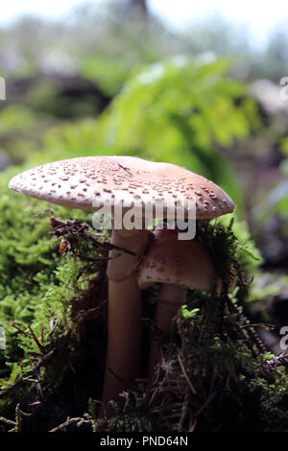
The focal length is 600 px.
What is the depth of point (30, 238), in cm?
37.8
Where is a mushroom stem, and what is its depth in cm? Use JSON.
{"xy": [123, 314], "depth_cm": 30.0}
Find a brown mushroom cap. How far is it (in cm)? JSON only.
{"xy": [120, 184], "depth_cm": 24.8}
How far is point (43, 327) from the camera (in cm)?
30.2
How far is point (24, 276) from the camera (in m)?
0.36
